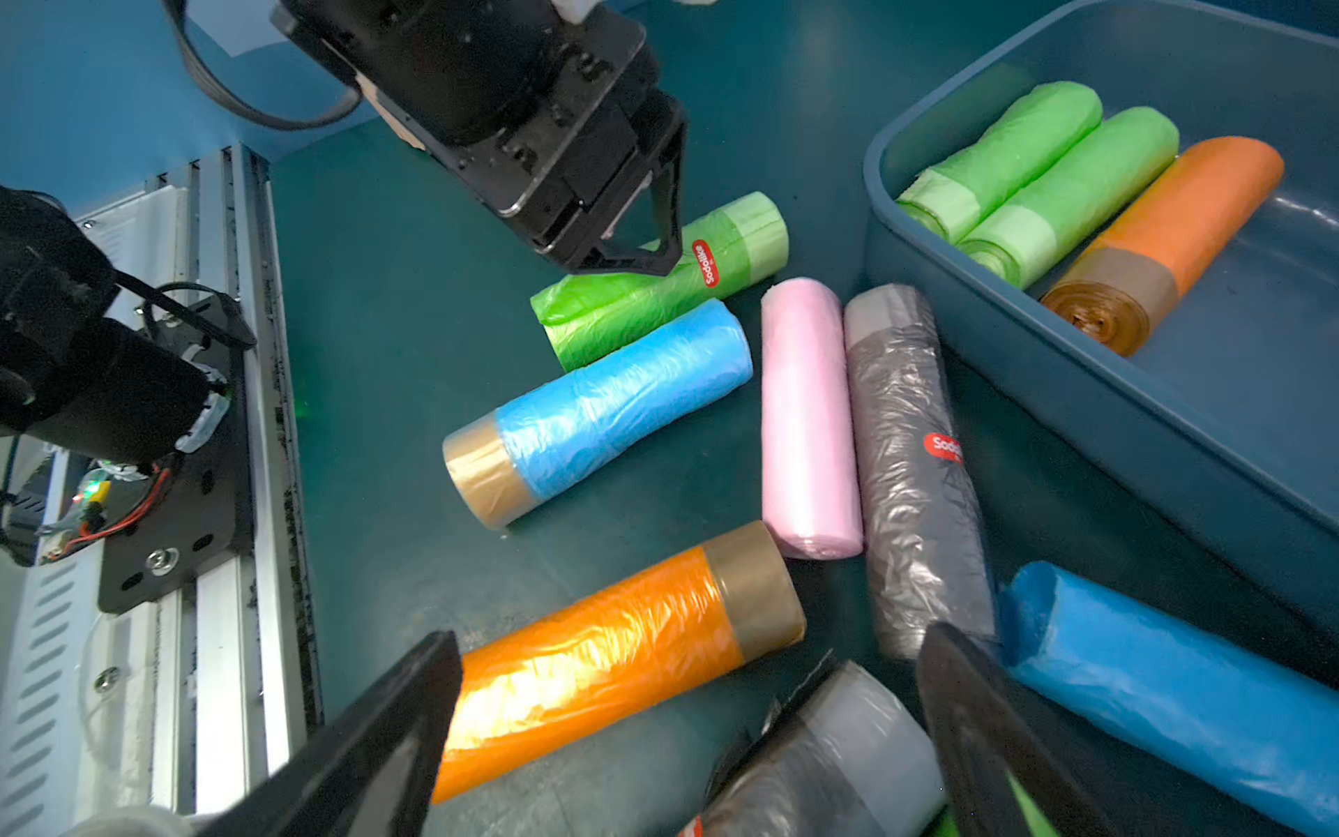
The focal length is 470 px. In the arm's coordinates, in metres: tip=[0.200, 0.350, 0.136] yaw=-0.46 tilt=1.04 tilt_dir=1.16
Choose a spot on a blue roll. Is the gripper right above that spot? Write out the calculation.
Blue roll: at (1076, 632)
Spot straight below the gripper: (708, 701)
Offset right in the image ≈ 0.126 m
Offset up in the image ≈ 0.017 m
Image right, in the arm's axes = (cos(yaw), sin(yaw)) = (cos(-0.46), sin(-0.46)) = (0.896, -0.444)
Image up, in the arm's axes = (-sin(yaw), cos(yaw)) = (0.444, 0.896)
Move = offset right · image right + offset up · image up = 0.126 · (0.896, -0.444) + 0.017 · (0.444, 0.896) = (0.120, -0.041) m
Target = tip + move = (0.200, 0.350) + (0.120, -0.041) = (0.320, 0.309) m
Distance to move = √(0.120² + (-0.041)²) = 0.127 m
Lined up (within 0.02 m)? 0.127 ≥ 0.02, so no
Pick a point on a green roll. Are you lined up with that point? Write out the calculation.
Green roll: at (597, 312)
Spot straight below the gripper: (708, 701)
Offset right in the image ≈ -0.052 m
Offset up in the image ≈ 0.168 m
Image right, in the arm's axes = (cos(yaw), sin(yaw)) = (cos(-0.46), sin(-0.46)) = (0.896, -0.444)
Image up, in the arm's axes = (-sin(yaw), cos(yaw)) = (0.444, 0.896)
Move = offset right · image right + offset up · image up = -0.052 · (0.896, -0.444) + 0.168 · (0.444, 0.896) = (0.028, 0.174) m
Target = tip + move = (0.200, 0.350) + (0.028, 0.174) = (0.228, 0.524) m
Distance to move = √(0.028² + 0.174²) = 0.176 m
Lined up (within 0.02 m)? 0.176 ≥ 0.02, so no
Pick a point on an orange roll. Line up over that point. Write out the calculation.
Orange roll: at (699, 614)
Spot straight below the gripper: (708, 701)
Offset right in the image ≈ -0.001 m
Offset up in the image ≈ 0.025 m
Image right, in the arm's axes = (cos(yaw), sin(yaw)) = (cos(-0.46), sin(-0.46)) = (0.896, -0.444)
Image up, in the arm's axes = (-sin(yaw), cos(yaw)) = (0.444, 0.896)
Move = offset right · image right + offset up · image up = -0.001 · (0.896, -0.444) + 0.025 · (0.444, 0.896) = (0.010, 0.023) m
Target = tip + move = (0.200, 0.350) + (0.010, 0.023) = (0.210, 0.373) m
Distance to move = √(0.010² + 0.023²) = 0.025 m
Lined up before moving (within 0.02 m)? 0.025 ≥ 0.02, so no
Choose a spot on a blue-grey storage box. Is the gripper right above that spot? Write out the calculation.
Blue-grey storage box: at (1206, 420)
Spot straight below the gripper: (708, 701)
Offset right in the image ≈ 0.175 m
Offset up in the image ≈ 0.074 m
Image right, in the arm's axes = (cos(yaw), sin(yaw)) = (cos(-0.46), sin(-0.46)) = (0.896, -0.444)
Image up, in the arm's axes = (-sin(yaw), cos(yaw)) = (0.444, 0.896)
Move = offset right · image right + offset up · image up = 0.175 · (0.896, -0.444) + 0.074 · (0.444, 0.896) = (0.190, -0.011) m
Target = tip + move = (0.200, 0.350) + (0.190, -0.011) = (0.390, 0.339) m
Distance to move = √(0.190² + (-0.011)²) = 0.190 m
Lined up (within 0.02 m)? 0.190 ≥ 0.02, so no
